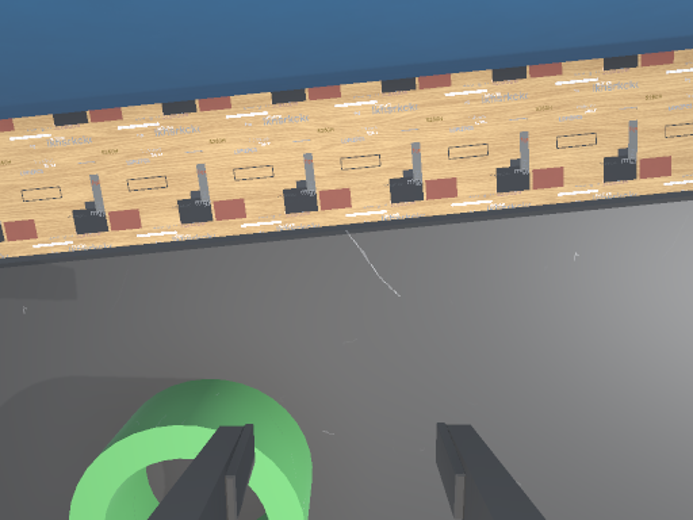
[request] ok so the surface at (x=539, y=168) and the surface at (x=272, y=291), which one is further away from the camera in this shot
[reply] the surface at (x=539, y=168)
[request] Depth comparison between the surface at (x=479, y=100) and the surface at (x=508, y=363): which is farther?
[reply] the surface at (x=479, y=100)
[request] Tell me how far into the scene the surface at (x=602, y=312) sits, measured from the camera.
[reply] 26 centimeters
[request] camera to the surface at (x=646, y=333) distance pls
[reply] 26 centimeters
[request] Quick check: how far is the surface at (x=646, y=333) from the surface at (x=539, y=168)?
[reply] 69 centimeters
